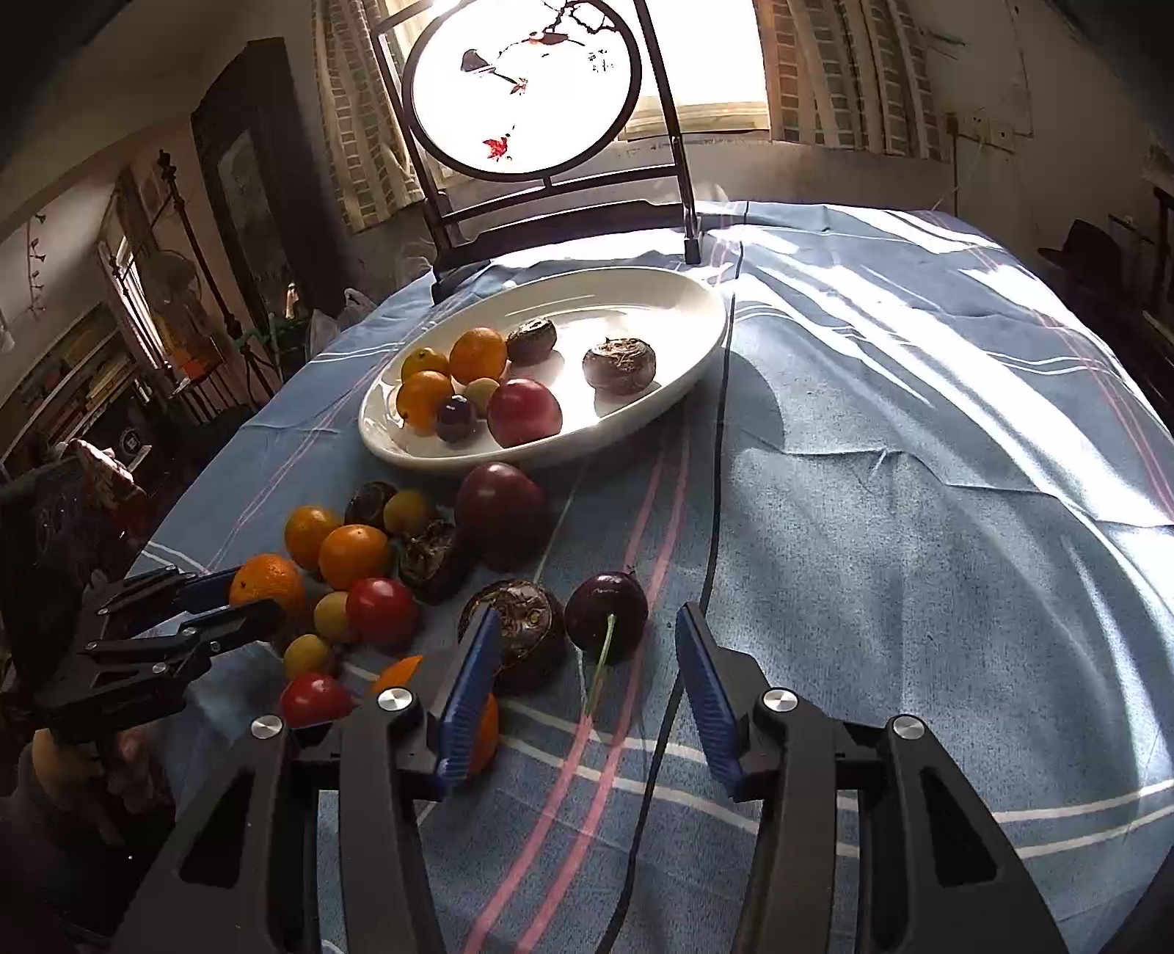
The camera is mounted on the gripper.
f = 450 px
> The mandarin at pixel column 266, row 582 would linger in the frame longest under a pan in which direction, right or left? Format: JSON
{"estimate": "left"}
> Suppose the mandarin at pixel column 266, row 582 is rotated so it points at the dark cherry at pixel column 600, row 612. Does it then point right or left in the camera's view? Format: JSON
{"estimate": "right"}
